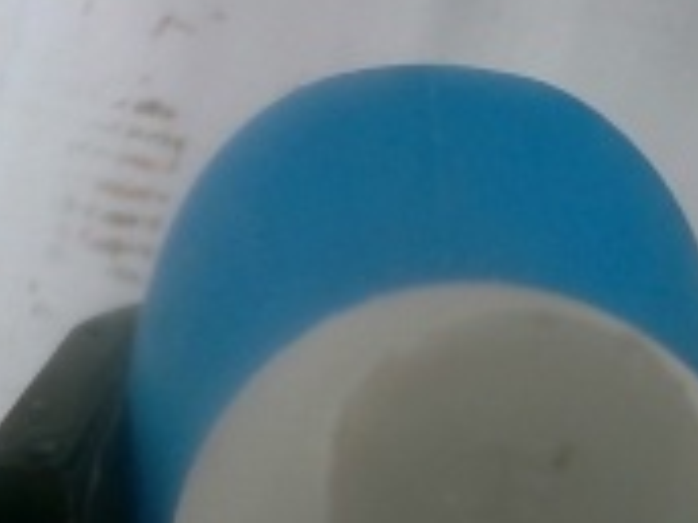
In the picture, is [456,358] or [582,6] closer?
[456,358]

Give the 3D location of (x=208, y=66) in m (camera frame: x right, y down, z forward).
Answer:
(-0.055, -0.075, 0.346)

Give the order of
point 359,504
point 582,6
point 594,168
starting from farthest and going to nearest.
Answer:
1. point 582,6
2. point 594,168
3. point 359,504

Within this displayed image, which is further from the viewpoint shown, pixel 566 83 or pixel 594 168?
pixel 566 83

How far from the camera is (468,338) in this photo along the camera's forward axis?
60 mm

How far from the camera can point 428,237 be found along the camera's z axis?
2.88 inches

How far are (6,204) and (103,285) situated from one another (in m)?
0.051

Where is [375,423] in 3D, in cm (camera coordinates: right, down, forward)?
(0.2, 1.1, 5.9)

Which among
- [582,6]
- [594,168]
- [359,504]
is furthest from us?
[582,6]

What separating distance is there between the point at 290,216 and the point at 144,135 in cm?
28.4

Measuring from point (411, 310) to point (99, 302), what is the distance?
30.5cm

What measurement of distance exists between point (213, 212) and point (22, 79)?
0.297 metres

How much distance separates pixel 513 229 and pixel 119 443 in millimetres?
40

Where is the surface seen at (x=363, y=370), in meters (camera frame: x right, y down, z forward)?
(0.001, 0.008, 0.060)

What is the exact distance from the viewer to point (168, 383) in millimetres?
79

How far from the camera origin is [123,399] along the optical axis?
83mm

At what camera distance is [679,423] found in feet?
0.198

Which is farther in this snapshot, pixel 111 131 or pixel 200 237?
pixel 111 131

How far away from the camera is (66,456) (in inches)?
2.80

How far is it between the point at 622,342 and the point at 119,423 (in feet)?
0.149

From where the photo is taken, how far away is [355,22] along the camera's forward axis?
0.344 m

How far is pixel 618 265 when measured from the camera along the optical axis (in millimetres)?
76

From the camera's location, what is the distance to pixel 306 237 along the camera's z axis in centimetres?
7.6
